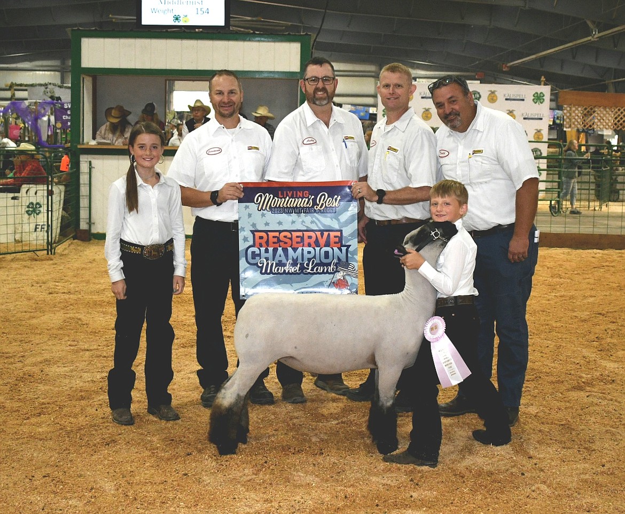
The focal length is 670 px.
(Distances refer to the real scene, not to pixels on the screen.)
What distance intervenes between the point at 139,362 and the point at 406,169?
269 centimetres

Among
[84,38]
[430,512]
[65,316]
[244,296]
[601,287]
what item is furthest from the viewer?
[84,38]

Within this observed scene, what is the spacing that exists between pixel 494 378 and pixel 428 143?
6.54ft

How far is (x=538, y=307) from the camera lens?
24.8 ft

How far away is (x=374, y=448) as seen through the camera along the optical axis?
381 centimetres

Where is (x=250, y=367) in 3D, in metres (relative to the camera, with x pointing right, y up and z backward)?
(-0.33, -0.59, -3.60)

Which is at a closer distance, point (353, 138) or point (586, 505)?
point (586, 505)

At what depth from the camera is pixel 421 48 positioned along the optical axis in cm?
2645

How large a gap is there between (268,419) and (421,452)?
1091 millimetres

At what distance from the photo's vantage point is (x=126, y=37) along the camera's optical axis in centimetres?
1159

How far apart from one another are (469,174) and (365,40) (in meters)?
24.0

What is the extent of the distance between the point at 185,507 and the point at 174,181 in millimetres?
2015

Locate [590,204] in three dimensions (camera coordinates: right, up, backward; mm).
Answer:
(7344, 1390, -17703)

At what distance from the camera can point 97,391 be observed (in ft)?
15.4

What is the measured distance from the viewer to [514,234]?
4.01 m

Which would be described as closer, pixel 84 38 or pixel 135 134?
pixel 135 134

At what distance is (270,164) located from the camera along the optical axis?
4.42m

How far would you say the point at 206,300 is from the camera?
14.5 feet

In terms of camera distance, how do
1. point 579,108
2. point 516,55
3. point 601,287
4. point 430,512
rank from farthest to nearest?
point 516,55 > point 579,108 > point 601,287 > point 430,512

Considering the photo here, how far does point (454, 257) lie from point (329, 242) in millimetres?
797

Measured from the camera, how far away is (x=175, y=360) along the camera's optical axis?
18.0ft

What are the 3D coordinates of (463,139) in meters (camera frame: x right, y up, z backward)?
(0.94, 0.73, -4.16)

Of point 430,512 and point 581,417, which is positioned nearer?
point 430,512
